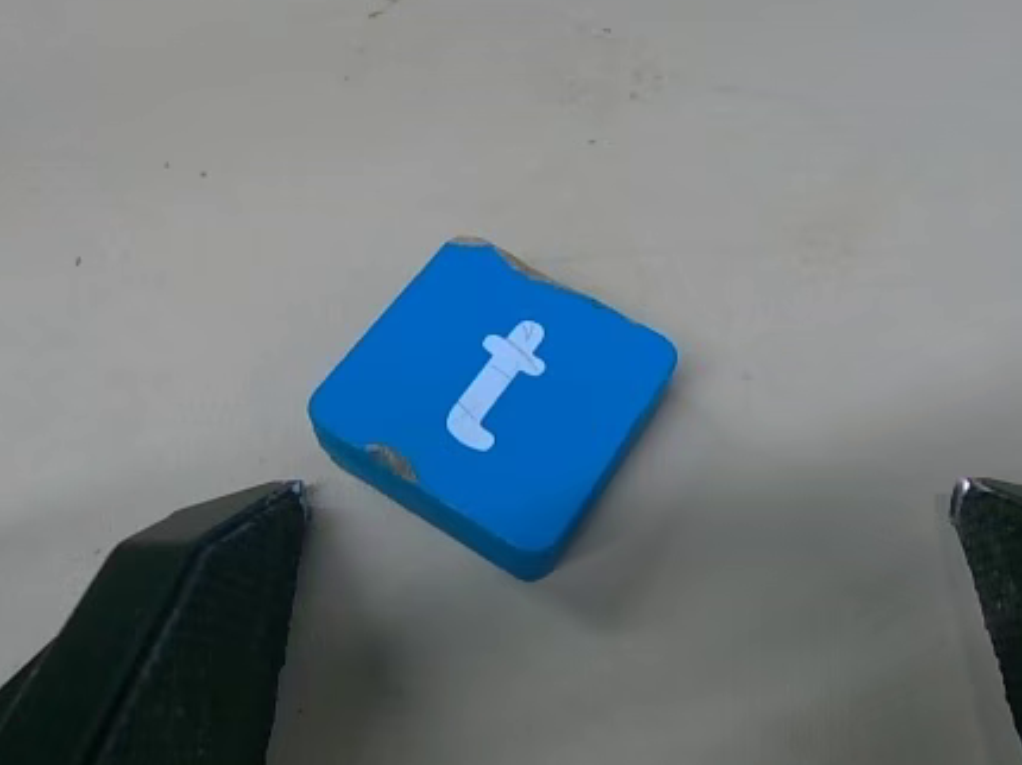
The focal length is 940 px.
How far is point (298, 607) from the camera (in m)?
0.102
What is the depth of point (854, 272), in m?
0.125
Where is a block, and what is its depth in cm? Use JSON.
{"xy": [495, 402], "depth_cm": 10.1}
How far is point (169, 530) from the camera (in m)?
0.078
